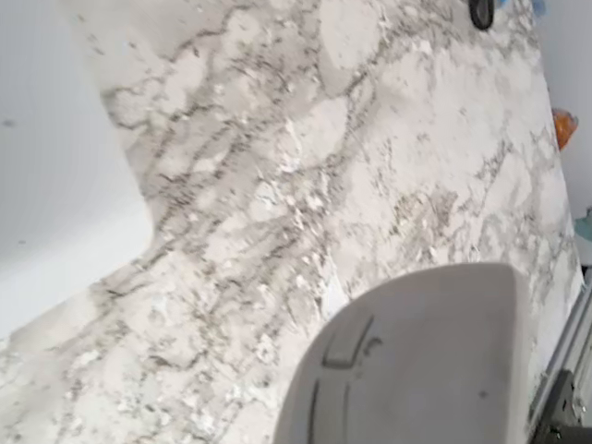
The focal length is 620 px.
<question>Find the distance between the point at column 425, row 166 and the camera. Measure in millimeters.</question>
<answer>I'd estimate 419 mm.</answer>
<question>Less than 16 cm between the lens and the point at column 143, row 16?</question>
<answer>No.</answer>
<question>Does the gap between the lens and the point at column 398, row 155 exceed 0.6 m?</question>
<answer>No.</answer>
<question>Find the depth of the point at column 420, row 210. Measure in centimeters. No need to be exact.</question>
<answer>About 41 cm from the camera.</answer>
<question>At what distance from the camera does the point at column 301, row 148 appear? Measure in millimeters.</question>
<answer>Maybe 314 mm.</answer>
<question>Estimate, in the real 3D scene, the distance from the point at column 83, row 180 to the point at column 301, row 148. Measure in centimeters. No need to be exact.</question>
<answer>~13 cm</answer>
